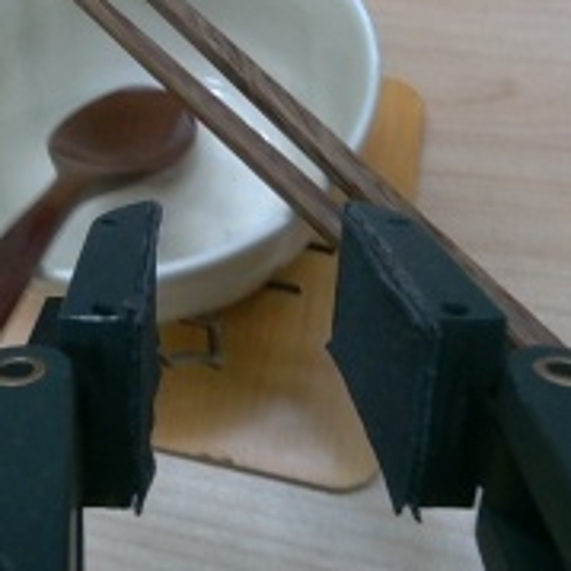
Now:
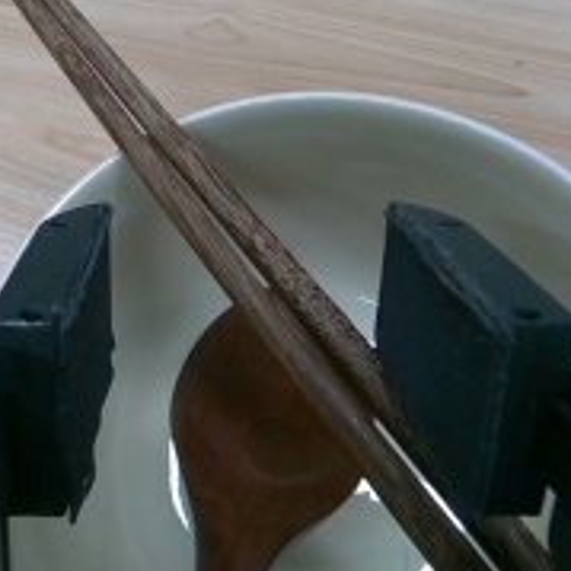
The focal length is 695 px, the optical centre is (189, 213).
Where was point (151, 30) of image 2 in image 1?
out of view
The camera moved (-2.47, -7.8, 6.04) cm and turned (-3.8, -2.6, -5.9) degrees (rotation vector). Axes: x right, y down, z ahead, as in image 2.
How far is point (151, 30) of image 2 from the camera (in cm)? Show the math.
Match in image 1: out of view, so can't triangulate
Depth by eye ≈ 24.6 cm
